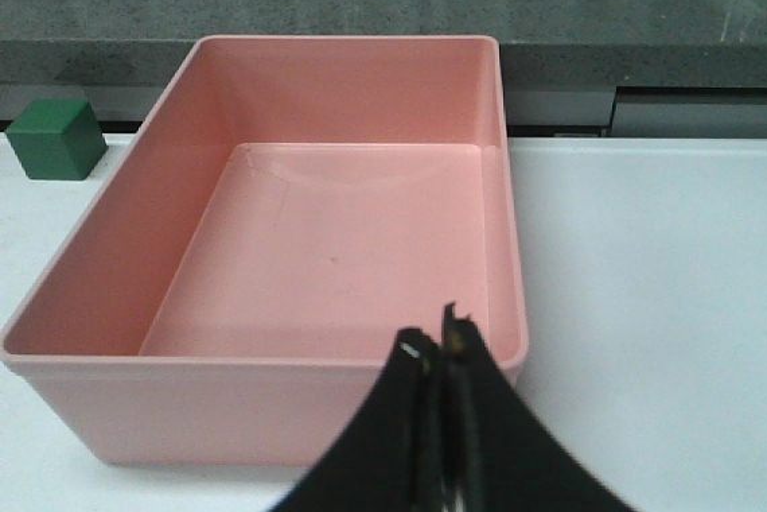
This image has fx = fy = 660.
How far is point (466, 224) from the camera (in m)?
0.502
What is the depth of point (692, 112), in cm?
58.3
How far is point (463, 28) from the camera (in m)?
0.555
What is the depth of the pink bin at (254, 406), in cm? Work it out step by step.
Physical span ≈ 23.6 cm
Edge pixels: (60, 250), (519, 252)
Span in the image = √((519 - 60)² + (252 - 250)²) = 459 px
Distance from the camera = focal length · physical span / span in the image = 660 · 23.6 / 459 = 33.9 cm
